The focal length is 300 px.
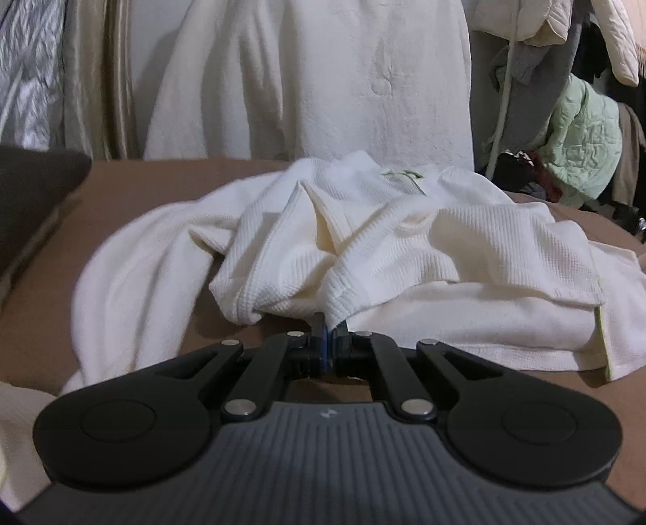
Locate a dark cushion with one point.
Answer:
(32, 189)

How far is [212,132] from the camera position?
2.001ft

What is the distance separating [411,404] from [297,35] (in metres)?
0.648

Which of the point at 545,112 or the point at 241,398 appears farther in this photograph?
the point at 545,112

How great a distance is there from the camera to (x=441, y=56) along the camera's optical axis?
549 millimetres

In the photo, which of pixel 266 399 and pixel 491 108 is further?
pixel 491 108

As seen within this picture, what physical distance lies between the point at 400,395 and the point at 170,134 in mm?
745

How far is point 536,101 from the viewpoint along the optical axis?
596 millimetres

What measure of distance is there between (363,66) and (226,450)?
0.679 meters

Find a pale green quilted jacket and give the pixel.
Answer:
(582, 137)

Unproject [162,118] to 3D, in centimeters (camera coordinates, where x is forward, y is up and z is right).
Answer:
(57.6, 34.8, -39.5)

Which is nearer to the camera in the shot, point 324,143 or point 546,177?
point 324,143

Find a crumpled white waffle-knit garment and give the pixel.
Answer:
[403, 250]

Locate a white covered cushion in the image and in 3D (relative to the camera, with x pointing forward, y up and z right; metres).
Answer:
(314, 80), at (0.520, 0.365, -0.026)

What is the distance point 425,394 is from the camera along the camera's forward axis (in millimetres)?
67

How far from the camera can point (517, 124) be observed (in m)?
0.676

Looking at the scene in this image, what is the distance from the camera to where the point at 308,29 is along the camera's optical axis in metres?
0.475

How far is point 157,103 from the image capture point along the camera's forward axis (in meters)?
0.559

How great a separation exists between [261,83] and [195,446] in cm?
64.7

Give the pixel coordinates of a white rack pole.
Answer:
(504,93)

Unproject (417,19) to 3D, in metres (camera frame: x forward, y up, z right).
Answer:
(0.501, 0.571, 0.211)

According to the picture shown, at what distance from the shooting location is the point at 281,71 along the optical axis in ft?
1.687
